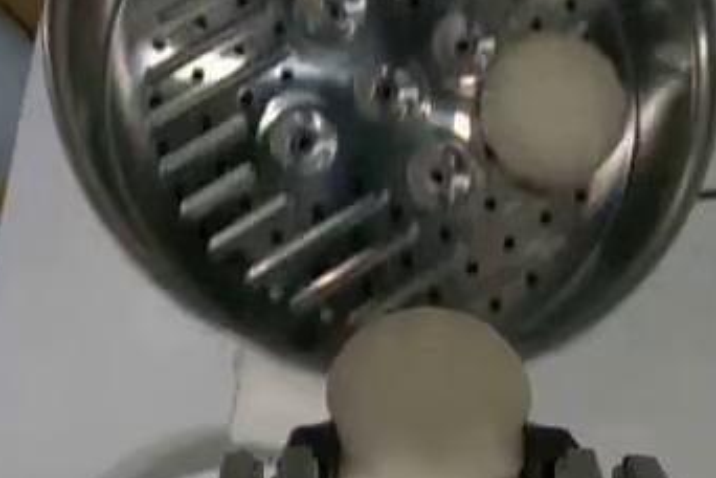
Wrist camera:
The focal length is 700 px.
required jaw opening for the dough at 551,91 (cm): 7.2
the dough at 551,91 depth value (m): 0.329
